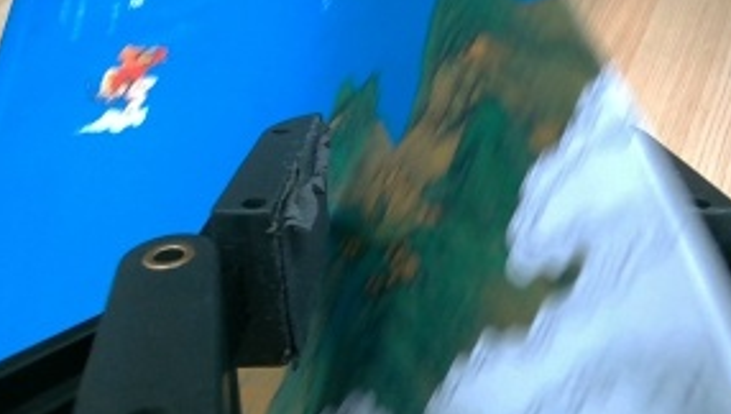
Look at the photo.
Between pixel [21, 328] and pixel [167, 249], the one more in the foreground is pixel [167, 249].
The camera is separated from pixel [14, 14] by 8 in.
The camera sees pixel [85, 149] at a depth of 7 in.
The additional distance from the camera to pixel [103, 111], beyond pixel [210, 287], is 4 in.
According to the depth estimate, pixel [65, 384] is 3 in from the camera.
